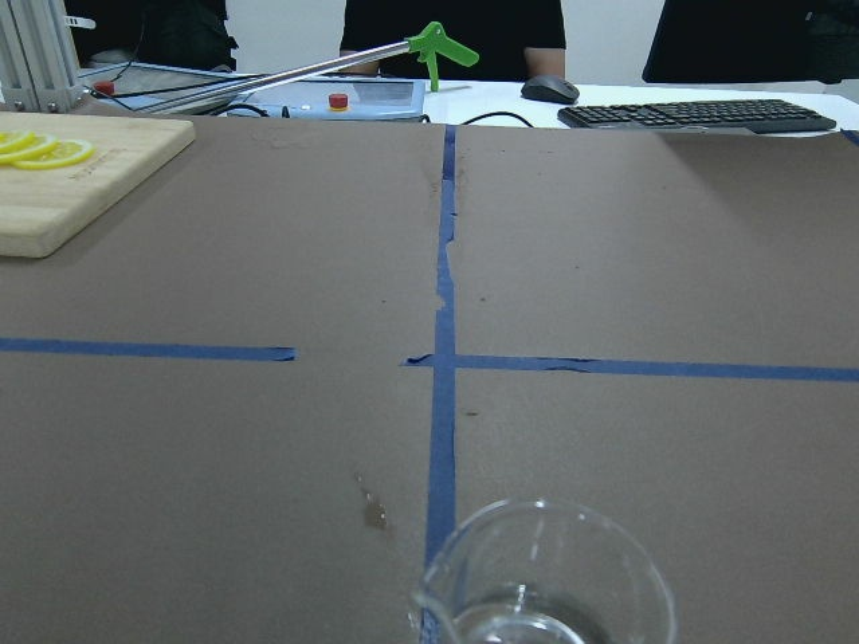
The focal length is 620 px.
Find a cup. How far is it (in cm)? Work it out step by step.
Position in the image: (541, 570)
Edge pixels: (426, 571), (658, 571)
Apparent size = 658 - 426 = 232 px
True size: about 7.6 cm
Depth = focal length * true size / apparent size = 620 * 7.6 / 232 = 20.3 cm
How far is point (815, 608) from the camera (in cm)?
19.4
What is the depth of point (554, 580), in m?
0.200
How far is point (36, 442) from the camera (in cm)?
24.4
